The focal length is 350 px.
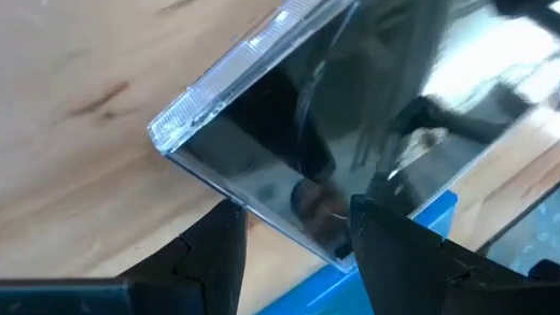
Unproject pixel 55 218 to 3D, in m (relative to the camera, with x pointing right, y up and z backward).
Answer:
(-0.061, -0.017, -0.094)

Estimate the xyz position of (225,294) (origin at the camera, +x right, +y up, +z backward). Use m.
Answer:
(-0.011, -0.029, -0.073)

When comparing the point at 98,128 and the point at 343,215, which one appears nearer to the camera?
the point at 98,128

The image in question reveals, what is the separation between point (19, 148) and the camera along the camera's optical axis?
80 millimetres

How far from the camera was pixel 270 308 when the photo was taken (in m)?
0.181

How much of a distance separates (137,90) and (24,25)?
2.7 cm

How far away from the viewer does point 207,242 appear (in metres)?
0.071

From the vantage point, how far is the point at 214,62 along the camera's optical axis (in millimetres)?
96

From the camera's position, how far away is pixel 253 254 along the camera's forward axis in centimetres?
15.1

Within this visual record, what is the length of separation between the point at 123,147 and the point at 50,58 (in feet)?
0.095

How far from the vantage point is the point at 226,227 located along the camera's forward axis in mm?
79

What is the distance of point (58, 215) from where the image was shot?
0.094 m

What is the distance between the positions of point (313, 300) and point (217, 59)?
136 millimetres

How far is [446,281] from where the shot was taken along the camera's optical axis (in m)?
0.061

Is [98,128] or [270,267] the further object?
[270,267]

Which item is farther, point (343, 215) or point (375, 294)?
point (343, 215)

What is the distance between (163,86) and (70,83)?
0.85 inches
